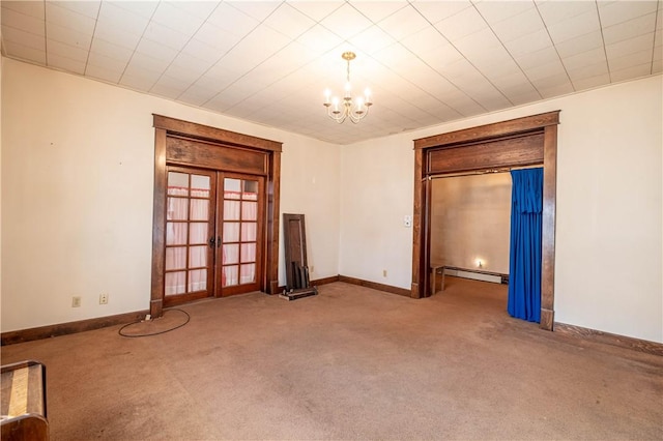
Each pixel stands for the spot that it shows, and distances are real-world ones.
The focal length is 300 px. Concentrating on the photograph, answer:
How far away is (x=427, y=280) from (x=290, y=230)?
2598 millimetres

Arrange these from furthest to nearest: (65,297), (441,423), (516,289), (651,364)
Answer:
(516,289) → (65,297) → (651,364) → (441,423)

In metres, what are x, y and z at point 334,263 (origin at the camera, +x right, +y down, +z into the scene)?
(0.06, 0.91, 6.36)

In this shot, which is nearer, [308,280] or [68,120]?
[68,120]

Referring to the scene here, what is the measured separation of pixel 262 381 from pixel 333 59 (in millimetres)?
3017

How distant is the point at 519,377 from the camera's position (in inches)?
103

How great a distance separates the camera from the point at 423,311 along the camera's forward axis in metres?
4.48

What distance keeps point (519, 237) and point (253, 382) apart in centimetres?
403

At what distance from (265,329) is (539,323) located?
3.55 meters

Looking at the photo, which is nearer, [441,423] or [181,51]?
[441,423]

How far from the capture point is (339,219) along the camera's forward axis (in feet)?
21.3

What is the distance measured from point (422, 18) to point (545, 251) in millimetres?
3189

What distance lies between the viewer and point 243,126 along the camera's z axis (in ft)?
16.2

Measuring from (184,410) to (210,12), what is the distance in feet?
9.70

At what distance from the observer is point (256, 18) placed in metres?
2.38

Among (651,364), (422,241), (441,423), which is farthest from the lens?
(422,241)

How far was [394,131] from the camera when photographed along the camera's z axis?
17.6 feet

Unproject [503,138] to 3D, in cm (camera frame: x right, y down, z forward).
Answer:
(251, -120, 436)

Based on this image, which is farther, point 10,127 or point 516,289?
point 516,289

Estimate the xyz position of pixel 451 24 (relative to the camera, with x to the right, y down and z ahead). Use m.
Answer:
(0.96, -1.58, 2.41)

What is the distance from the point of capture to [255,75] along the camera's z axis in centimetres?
332

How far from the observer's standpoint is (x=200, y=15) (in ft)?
7.72

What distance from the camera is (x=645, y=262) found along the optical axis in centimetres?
319
